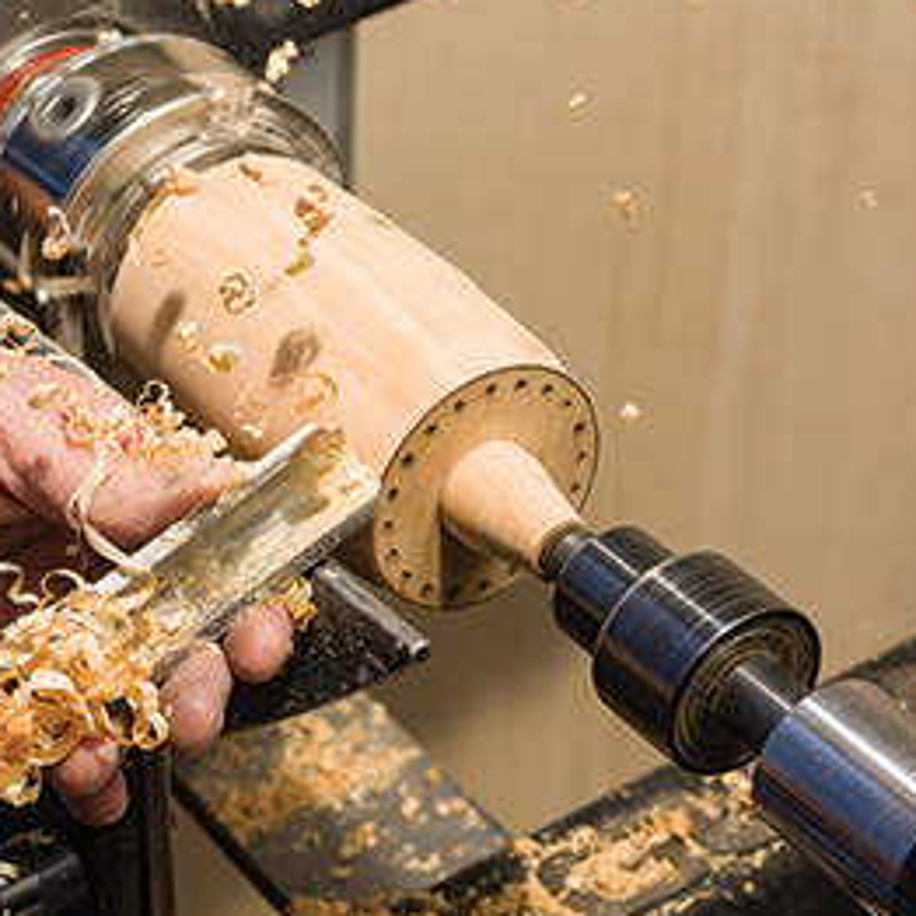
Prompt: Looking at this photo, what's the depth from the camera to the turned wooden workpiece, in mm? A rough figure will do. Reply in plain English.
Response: Estimated at 838 mm.

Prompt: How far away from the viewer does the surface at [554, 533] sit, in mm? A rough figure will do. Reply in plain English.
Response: Depth: 814 mm.

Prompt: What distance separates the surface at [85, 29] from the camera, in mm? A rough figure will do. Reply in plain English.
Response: That's 974 mm.

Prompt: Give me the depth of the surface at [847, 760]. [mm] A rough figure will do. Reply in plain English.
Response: About 722 mm from the camera.

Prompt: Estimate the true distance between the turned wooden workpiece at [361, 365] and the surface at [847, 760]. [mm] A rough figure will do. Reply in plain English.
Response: Around 193 mm.

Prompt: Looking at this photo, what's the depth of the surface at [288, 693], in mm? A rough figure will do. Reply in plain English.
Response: The camera is 843 mm from the surface at [288, 693].

